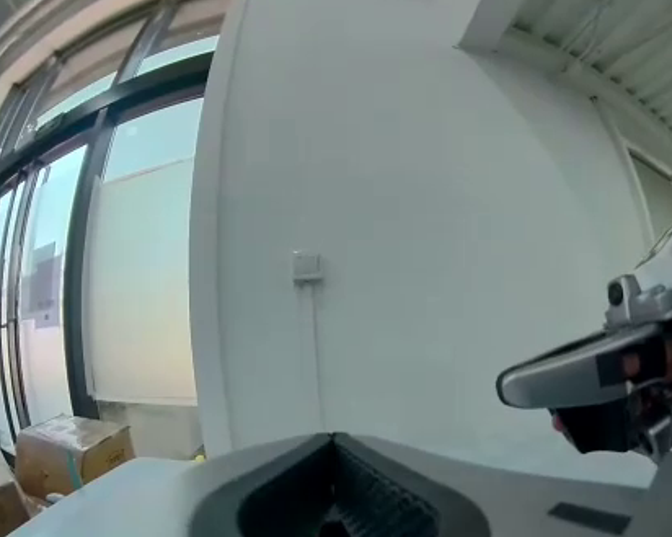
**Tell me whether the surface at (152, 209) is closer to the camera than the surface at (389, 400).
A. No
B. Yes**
A

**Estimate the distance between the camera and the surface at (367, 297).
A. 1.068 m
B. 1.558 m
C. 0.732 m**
C

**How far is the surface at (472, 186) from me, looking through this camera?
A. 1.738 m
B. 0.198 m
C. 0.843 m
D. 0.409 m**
C

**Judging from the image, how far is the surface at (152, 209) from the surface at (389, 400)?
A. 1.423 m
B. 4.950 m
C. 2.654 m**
A

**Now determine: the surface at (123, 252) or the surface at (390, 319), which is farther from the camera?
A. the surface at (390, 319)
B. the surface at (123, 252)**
B

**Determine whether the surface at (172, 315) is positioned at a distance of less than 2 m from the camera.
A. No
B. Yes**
B

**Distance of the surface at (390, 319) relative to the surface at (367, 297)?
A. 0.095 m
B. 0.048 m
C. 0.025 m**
A

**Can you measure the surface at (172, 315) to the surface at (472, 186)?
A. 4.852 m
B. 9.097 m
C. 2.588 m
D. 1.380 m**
D

